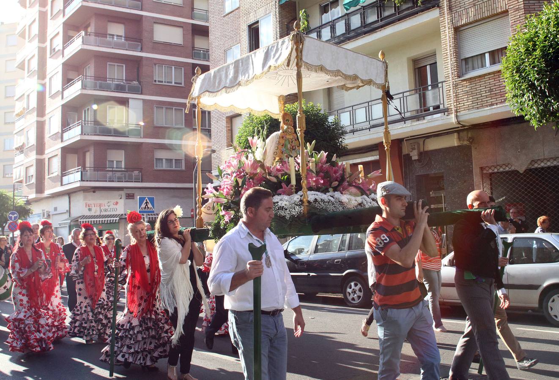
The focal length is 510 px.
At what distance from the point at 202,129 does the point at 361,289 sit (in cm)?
2577

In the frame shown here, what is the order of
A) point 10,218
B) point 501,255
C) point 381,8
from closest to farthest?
point 501,255
point 381,8
point 10,218

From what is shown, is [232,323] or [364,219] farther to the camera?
[364,219]

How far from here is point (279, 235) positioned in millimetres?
5277

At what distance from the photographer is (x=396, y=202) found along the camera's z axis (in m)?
4.10

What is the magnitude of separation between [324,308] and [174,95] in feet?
86.1

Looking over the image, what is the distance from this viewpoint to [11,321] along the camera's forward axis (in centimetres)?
760

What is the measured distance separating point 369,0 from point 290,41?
41.5ft

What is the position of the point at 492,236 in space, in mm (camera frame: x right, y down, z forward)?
(2002, 435, 4832)

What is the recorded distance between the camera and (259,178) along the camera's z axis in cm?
586

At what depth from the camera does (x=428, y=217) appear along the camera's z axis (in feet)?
13.7

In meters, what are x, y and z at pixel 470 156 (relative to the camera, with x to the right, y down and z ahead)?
(5.44, -0.97, 14.60)

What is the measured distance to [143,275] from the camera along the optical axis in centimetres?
642

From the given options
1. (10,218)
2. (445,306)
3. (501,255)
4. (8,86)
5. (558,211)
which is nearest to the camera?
(501,255)

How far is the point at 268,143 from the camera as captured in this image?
20.8ft

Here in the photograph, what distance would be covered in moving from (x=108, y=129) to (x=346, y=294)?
25.5 metres

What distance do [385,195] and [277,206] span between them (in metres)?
1.35

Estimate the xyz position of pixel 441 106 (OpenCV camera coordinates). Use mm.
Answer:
(4807, -2495, 15273)

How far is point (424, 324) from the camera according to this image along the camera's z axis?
4.07 metres

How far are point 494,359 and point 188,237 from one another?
133 inches

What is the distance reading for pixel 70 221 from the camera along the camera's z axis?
33344mm

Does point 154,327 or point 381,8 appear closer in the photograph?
point 154,327

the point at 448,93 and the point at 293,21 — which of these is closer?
the point at 448,93
